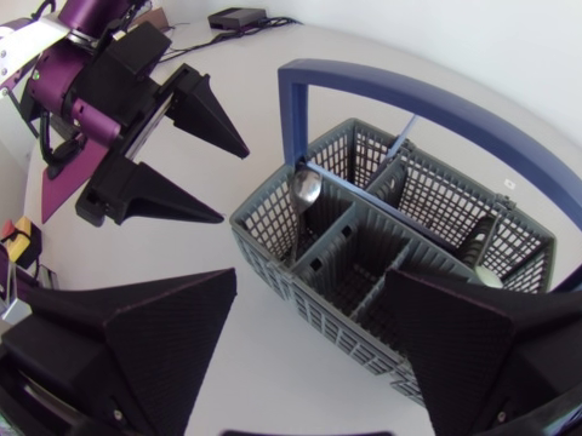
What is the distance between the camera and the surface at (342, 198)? 0.203m.
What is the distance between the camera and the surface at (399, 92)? 0.098m.
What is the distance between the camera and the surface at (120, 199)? 0.142m.
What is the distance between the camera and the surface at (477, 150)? 0.349m.
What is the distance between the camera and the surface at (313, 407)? 0.213m.
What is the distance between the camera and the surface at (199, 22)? 1.000m.
